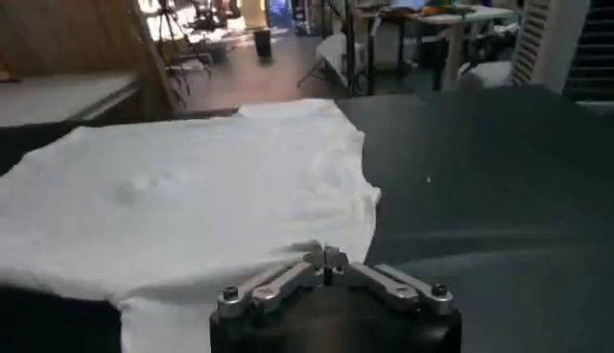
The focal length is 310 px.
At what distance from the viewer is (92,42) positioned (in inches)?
51.56

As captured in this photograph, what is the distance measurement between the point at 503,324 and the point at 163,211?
14.84 inches

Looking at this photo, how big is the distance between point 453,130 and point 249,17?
643.9cm

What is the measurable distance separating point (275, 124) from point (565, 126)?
0.477 m

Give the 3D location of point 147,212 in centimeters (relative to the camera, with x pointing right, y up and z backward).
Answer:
(-20.7, -4.1, -39.8)

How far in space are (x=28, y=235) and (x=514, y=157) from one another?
637 millimetres

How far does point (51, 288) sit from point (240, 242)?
0.187 metres

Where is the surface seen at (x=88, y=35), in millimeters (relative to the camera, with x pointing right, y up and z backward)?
(-928, 607, -1299)

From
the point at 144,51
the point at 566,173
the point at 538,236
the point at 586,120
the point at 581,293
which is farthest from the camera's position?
the point at 144,51

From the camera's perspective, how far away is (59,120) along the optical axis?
2.732 feet

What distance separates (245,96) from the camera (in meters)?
3.608

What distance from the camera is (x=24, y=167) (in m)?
0.544

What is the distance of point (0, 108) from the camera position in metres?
0.959

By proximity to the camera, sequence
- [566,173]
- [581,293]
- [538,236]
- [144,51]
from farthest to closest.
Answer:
[144,51] > [566,173] > [538,236] > [581,293]

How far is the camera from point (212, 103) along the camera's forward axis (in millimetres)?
3522

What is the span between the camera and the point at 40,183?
19.51 inches

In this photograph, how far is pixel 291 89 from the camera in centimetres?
364.4

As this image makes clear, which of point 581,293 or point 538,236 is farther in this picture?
point 538,236

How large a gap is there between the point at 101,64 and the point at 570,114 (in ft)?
5.324

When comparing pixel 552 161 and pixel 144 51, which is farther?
pixel 144 51

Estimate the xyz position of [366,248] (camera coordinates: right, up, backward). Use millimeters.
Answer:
(57, -68, -313)

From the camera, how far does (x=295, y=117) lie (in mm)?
614

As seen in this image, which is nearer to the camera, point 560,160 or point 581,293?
point 581,293
